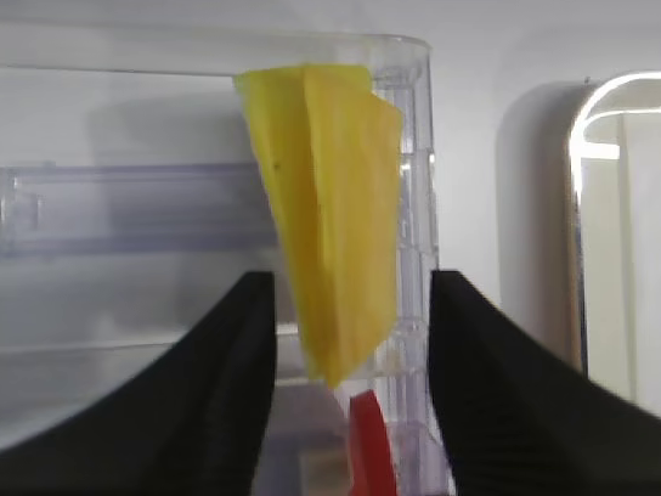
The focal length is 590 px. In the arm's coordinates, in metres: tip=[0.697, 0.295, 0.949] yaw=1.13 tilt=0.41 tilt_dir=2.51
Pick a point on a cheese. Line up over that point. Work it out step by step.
Cheese: at (325, 210)
Where the gripper would land: (339, 284)
Offset right in the picture ≈ -0.004 m
Offset up in the picture ≈ 0.020 m
Picture right, in the arm's axes = (cos(yaw), sin(yaw)) = (cos(1.13), sin(1.13)) = (0.427, 0.904)
Picture up, in the arm's axes = (-sin(yaw), cos(yaw)) = (-0.904, 0.427)
Move = offset right * picture right + offset up * picture up = -0.004 * (0.427, 0.904) + 0.020 * (-0.904, 0.427) = (-0.020, 0.005) m
Goal = tip + move = (0.697, 0.295) + (-0.020, 0.005) = (0.677, 0.300) m
Distance to move = sqrt((-0.020)^2 + 0.005^2) = 0.021 m
Lined up before the move (within 0.02 m)? 0.021 >= 0.02, so no
